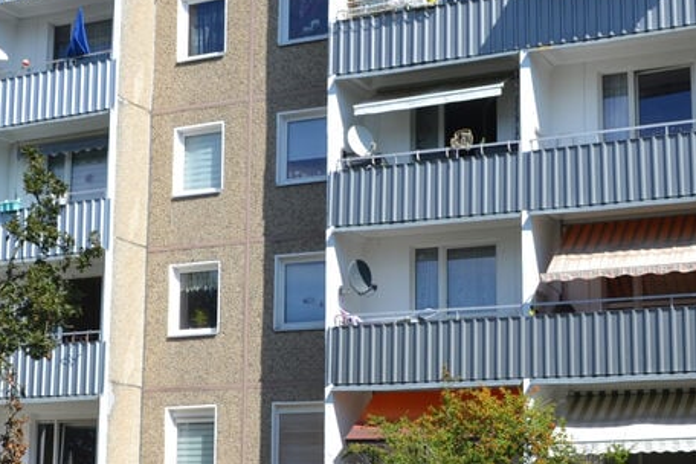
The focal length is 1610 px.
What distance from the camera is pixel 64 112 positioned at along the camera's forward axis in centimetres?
3172

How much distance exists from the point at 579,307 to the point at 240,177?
7455 millimetres

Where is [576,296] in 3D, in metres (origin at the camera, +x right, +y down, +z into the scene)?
(3.88, 1.10, 27.50)

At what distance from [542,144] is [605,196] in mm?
1775

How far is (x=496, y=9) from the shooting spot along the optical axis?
92.3ft

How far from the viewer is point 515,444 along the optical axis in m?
20.4

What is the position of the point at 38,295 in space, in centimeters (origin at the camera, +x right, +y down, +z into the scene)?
(-420, 86, 2175)

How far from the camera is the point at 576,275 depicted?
86.7 ft

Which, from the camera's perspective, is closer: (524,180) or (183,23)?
(524,180)

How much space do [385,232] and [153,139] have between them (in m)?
5.83

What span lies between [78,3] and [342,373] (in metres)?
10.7

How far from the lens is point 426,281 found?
29.3 meters

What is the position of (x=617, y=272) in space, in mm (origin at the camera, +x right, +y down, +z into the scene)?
(4331, 652, 26052)

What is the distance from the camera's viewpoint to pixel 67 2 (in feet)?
110

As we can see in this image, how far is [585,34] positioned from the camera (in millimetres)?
27165

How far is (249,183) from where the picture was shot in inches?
1220

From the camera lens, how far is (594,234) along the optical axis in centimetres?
2738

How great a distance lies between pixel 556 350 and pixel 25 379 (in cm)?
1068

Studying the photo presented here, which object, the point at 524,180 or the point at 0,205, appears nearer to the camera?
the point at 524,180

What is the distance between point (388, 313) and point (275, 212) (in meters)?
3.17
